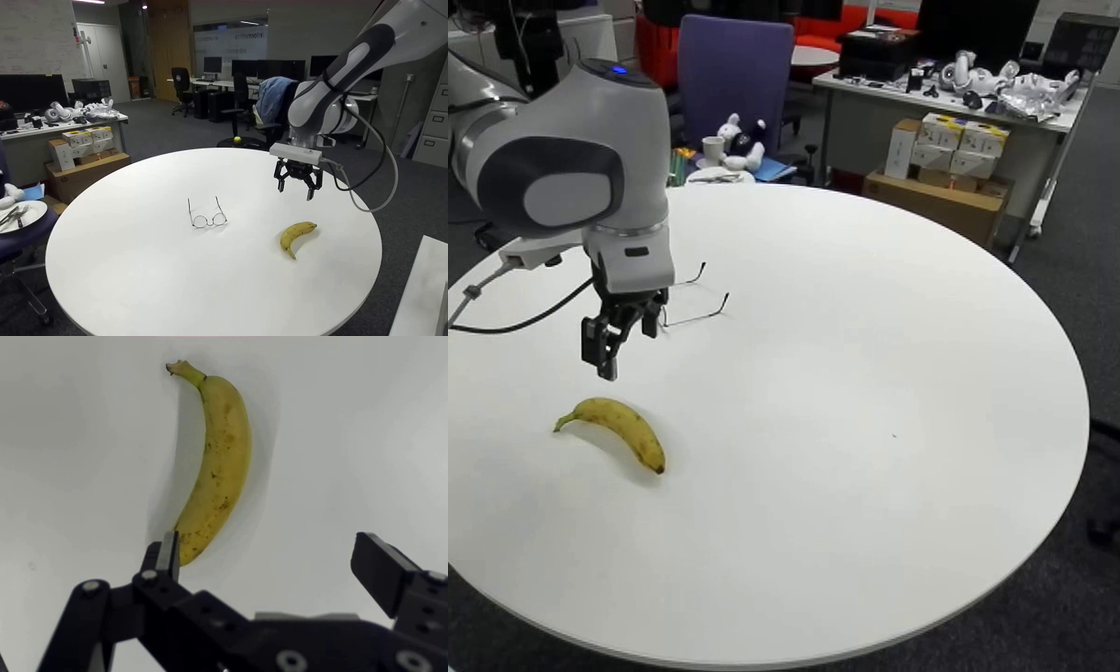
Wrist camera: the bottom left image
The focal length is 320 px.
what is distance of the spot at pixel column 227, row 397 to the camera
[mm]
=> 250 millimeters
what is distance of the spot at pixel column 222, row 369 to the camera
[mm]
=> 273 millimeters
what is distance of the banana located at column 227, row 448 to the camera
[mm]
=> 252 millimeters
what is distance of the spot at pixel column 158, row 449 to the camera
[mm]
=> 284 millimeters
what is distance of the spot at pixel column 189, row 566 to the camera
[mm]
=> 311 millimeters
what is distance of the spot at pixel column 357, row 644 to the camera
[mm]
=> 82 millimeters
